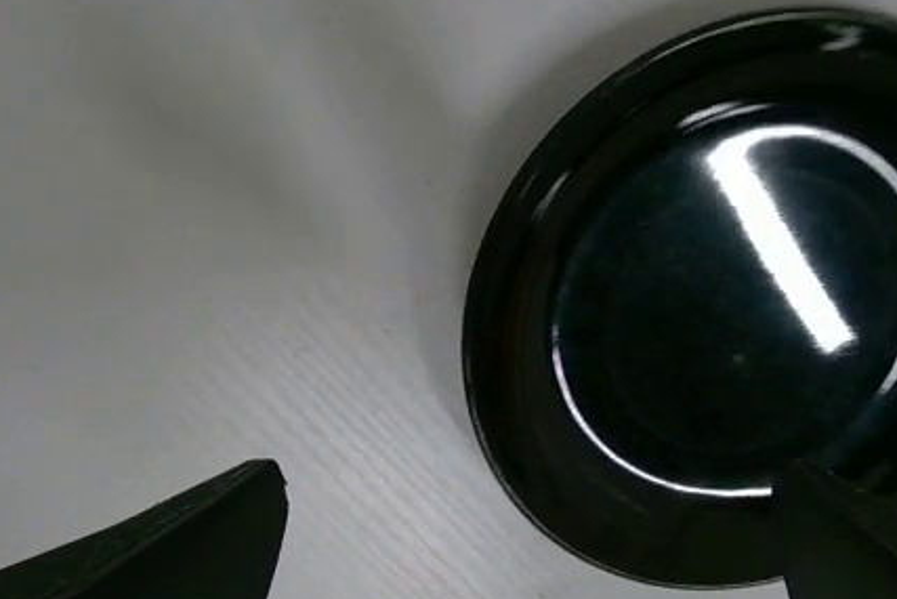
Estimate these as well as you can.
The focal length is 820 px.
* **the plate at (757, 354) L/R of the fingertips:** right
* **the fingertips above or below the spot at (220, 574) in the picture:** above
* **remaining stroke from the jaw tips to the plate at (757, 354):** 0.057 m
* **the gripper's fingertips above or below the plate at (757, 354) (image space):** below
